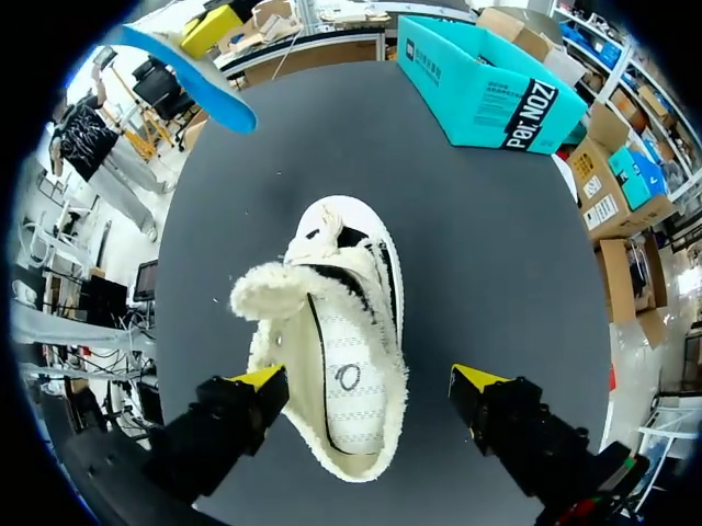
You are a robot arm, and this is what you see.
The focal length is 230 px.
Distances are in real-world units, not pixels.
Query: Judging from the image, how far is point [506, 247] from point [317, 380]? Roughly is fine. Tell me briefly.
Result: Looks like 10 inches.
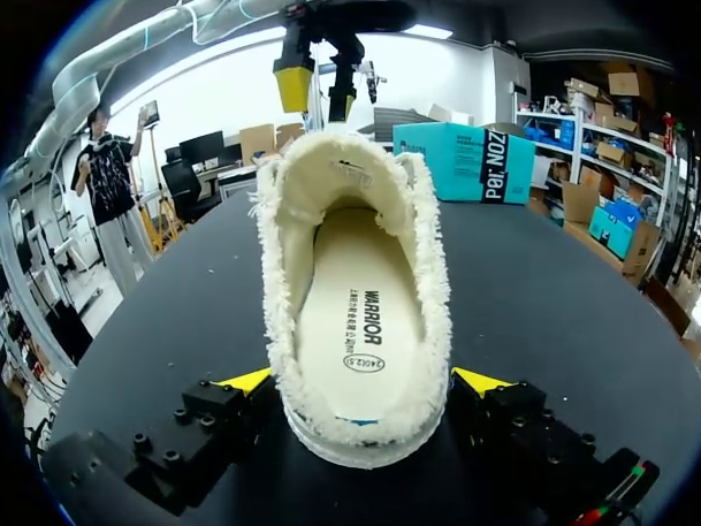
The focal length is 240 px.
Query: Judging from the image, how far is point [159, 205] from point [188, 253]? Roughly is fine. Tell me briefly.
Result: Looks like 128 inches.
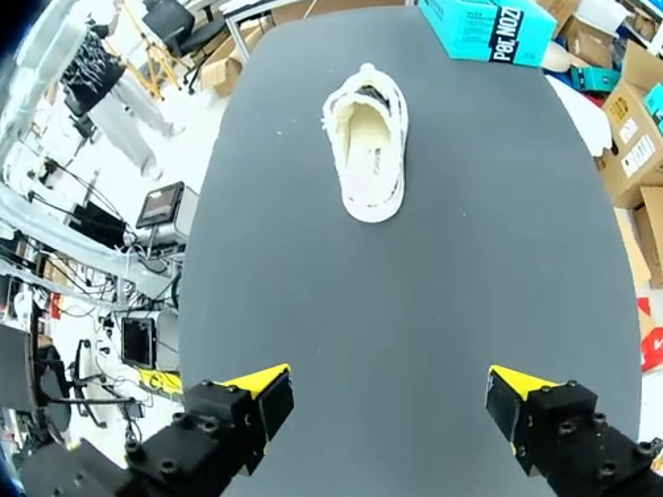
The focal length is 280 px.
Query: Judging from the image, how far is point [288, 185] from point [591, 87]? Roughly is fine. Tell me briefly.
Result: Looks like 70 inches.
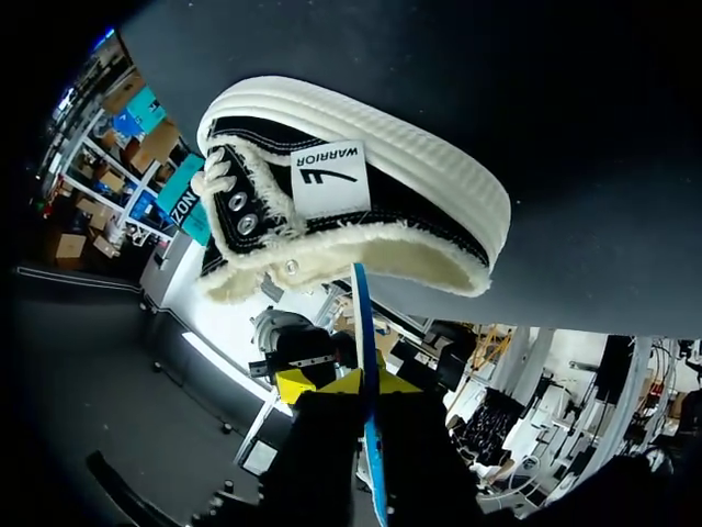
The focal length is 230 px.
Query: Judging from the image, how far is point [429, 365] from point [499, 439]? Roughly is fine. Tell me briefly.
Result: Looks like 78 inches.
